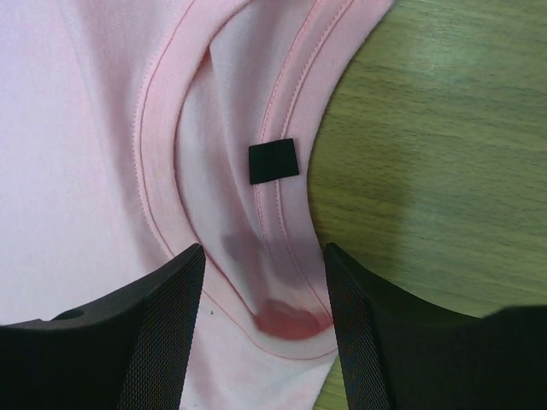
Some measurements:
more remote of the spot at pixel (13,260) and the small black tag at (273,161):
The spot at pixel (13,260).
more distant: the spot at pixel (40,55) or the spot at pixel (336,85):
The spot at pixel (40,55).
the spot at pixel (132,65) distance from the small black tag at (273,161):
7.3 centimeters.
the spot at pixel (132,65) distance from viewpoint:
14.3 centimeters.
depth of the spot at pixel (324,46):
12.5 centimeters.
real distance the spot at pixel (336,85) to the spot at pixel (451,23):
4.3 centimeters.
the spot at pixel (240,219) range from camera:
15.8 centimeters.
